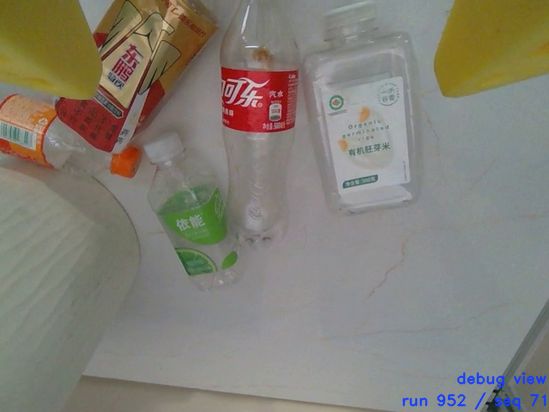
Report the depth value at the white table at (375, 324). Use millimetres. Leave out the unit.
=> 428
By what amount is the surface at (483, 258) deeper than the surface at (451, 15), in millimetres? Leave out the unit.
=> 282
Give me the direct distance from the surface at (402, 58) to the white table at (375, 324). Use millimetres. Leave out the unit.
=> 320
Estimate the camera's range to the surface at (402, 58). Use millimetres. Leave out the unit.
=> 241
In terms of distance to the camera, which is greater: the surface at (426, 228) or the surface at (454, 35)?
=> surface at (426, 228)
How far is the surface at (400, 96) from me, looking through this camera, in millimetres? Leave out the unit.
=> 251
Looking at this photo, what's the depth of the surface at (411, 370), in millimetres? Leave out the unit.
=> 463
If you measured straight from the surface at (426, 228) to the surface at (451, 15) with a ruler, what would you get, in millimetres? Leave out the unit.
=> 302
